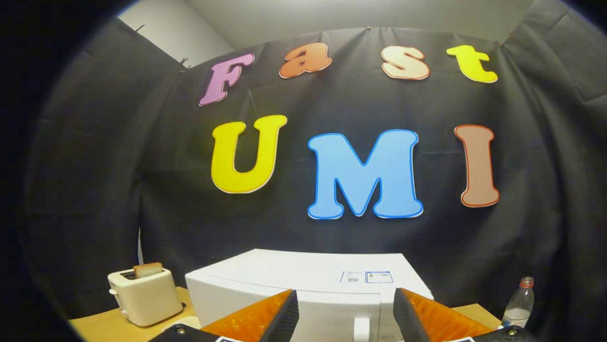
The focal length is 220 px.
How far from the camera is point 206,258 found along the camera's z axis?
0.723 meters

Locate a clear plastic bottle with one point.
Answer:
(518, 305)

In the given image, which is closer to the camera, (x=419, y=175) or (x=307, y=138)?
(x=419, y=175)

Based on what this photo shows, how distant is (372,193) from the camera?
0.599m

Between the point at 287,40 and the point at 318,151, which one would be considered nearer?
the point at 318,151

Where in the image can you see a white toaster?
[144,294]

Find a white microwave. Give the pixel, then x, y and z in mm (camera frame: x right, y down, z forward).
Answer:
(318, 290), at (13, 189, 270)

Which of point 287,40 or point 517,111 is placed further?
point 287,40

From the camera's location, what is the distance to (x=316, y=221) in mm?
632

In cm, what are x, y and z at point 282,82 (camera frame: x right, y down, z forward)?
(-9.9, -40.3, 83.2)

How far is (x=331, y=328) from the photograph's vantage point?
231 mm

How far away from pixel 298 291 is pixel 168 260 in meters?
0.820

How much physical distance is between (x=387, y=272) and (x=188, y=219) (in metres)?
0.749

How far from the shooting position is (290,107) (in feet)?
2.545

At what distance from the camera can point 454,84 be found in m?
0.618

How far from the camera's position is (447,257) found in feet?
1.612

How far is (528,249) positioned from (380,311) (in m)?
0.635

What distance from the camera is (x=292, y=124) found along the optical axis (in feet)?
2.449

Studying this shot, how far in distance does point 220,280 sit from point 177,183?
668 mm

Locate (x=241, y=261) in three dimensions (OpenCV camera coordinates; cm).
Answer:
(-14.7, 21.8, 44.4)
